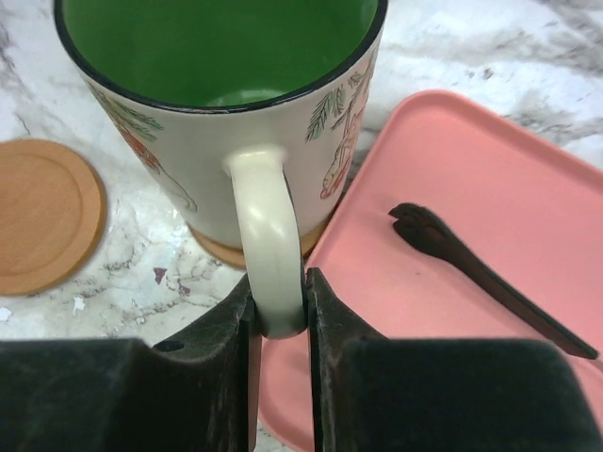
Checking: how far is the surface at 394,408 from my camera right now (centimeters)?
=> Around 3.3 cm.
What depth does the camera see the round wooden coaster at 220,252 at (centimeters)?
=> Approximately 20.5 cm.
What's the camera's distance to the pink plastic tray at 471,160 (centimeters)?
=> That's 22.9 cm.
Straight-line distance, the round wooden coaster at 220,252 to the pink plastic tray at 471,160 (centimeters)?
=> It comes to 16.3 cm.
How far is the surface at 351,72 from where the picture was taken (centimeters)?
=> Close to 10.4 cm.
